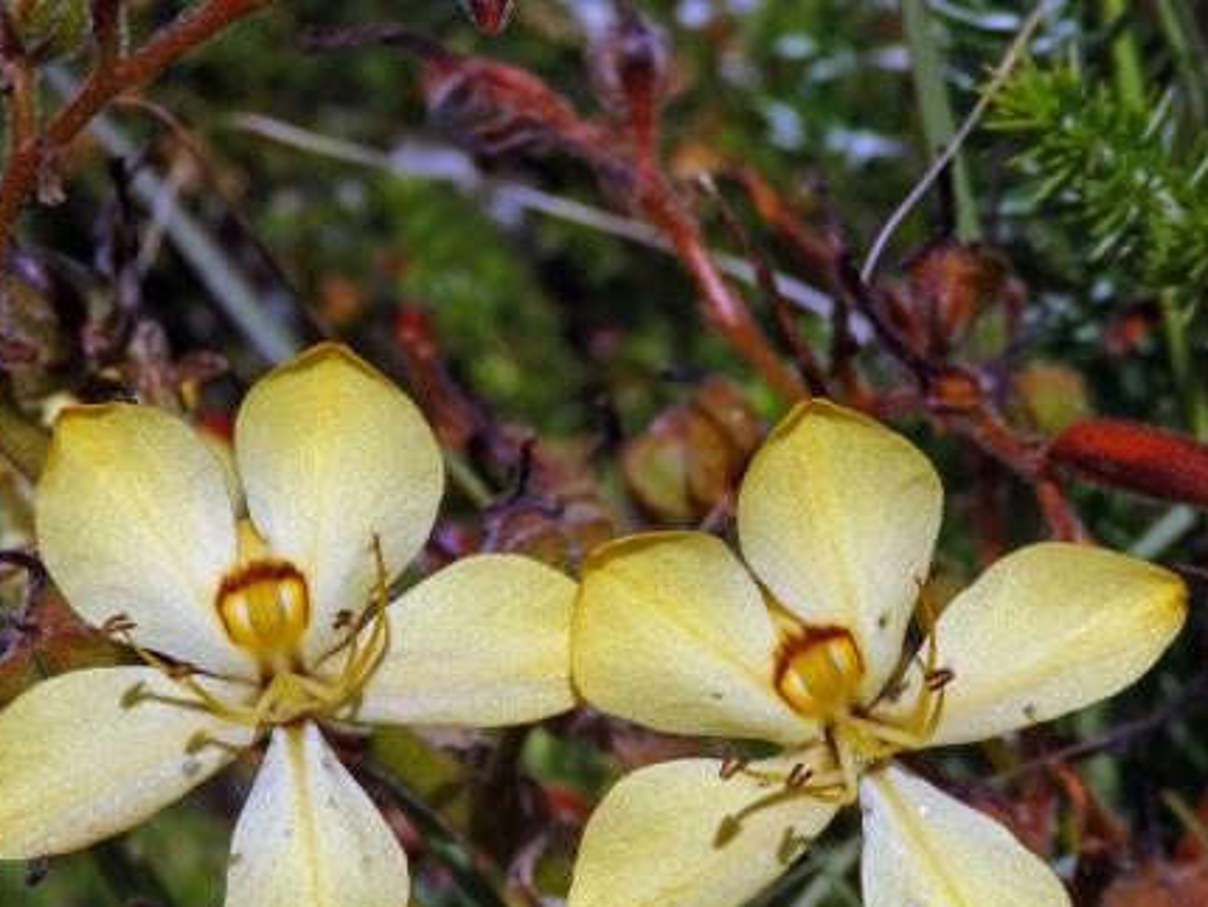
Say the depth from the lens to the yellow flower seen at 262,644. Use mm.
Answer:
About 254 millimetres from the camera.
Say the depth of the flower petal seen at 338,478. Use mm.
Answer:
About 248 millimetres from the camera.
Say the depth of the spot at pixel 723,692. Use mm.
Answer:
About 248 millimetres from the camera.
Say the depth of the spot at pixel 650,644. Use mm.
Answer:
About 241 millimetres from the camera.
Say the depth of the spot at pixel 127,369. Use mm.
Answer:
About 289 millimetres from the camera.
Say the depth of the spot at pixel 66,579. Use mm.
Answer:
About 247 millimetres from the camera.
